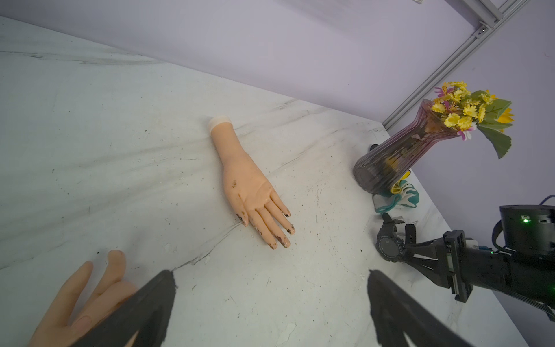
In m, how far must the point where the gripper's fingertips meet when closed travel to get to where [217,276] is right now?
0.210

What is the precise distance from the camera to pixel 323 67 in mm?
597

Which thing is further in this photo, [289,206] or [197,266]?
[289,206]

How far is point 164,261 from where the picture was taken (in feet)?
0.839

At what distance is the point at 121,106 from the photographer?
356 mm

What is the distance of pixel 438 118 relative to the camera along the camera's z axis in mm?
366

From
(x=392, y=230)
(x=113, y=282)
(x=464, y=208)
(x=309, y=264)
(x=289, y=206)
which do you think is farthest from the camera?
(x=464, y=208)

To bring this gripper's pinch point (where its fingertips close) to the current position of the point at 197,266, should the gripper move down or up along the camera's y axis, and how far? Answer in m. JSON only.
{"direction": "down", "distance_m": 0.072}

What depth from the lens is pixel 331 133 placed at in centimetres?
60.8

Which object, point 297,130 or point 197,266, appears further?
point 297,130

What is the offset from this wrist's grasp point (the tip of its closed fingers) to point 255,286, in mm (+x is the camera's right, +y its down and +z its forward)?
(-25, 107, 188)

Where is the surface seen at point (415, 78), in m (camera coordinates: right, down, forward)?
(0.515, -0.313, 0.704)

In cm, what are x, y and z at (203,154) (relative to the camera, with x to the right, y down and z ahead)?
(-13.2, -2.9, 37.2)

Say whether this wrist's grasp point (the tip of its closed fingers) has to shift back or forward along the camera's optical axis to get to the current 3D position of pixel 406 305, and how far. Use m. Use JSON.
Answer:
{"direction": "back", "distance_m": 0.024}

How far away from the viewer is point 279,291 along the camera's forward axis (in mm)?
293

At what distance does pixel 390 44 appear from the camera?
0.583m

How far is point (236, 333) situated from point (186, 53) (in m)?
0.557

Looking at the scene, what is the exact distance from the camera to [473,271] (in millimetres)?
314

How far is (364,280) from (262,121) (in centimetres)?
39.1

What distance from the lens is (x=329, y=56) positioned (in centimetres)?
57.4

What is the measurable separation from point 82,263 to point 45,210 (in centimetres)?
8.0

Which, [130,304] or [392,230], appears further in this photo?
[392,230]

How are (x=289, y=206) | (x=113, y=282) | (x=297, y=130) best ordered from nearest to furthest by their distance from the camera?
(x=113, y=282) → (x=289, y=206) → (x=297, y=130)

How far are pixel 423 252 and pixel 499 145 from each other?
0.248 meters

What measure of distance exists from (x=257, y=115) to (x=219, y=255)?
0.337m

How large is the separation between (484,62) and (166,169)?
928 millimetres

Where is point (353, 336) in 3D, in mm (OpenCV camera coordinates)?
(125, 240, 301)
